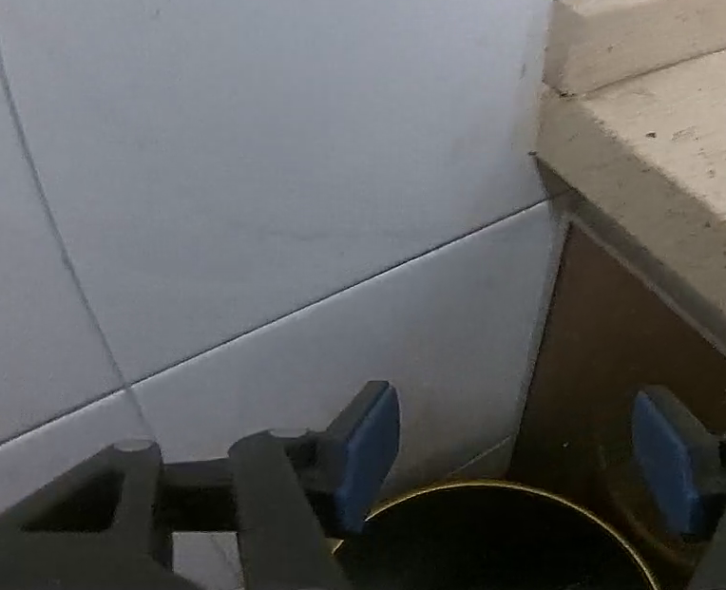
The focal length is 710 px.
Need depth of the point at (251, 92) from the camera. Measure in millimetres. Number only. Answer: 225
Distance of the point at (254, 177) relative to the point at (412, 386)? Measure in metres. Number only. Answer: 0.187
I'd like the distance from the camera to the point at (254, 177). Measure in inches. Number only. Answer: 9.8
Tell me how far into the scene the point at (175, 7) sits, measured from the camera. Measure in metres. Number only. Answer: 0.191
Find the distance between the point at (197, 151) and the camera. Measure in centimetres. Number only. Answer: 22.9
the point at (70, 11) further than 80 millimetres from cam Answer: Yes
